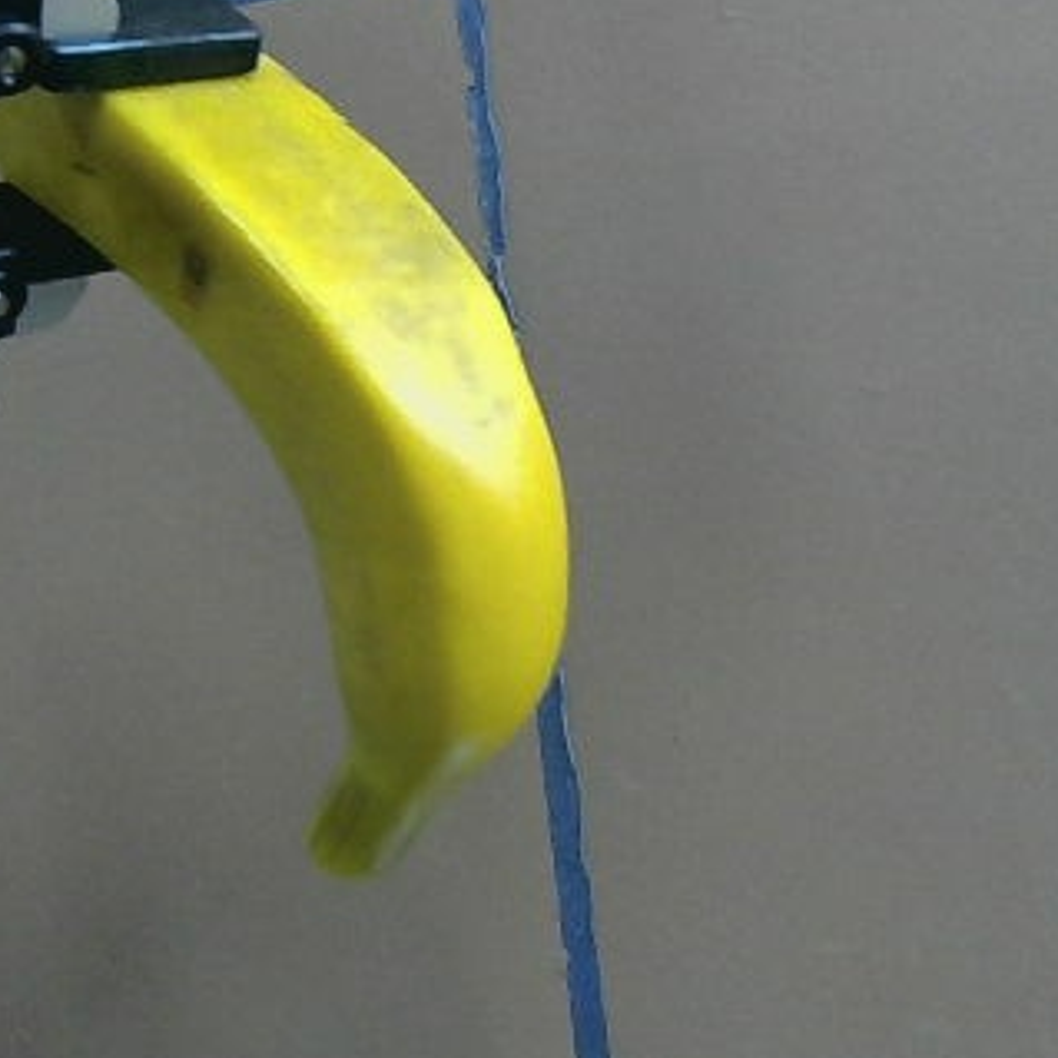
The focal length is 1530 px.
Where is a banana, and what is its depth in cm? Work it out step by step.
Pixel: (323, 286)
Endpoints: (157, 88), (493, 751)
Size in pixels = sqrt((493 - 157)^2 + (751 - 88)^2) = 743 px
Physical size: about 9.5 cm
Depth = focal length * physical size / size in pixels = 1530 * 9.5 / 743 = 19.6 cm
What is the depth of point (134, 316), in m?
0.49
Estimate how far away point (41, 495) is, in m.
0.48
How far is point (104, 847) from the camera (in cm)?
46.1
